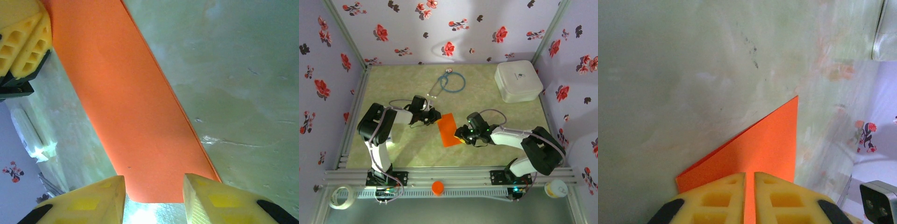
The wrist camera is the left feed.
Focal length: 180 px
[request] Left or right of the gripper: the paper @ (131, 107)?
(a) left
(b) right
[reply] (a) left
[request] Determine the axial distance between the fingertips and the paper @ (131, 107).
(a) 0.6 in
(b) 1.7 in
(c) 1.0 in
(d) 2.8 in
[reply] (b) 1.7 in
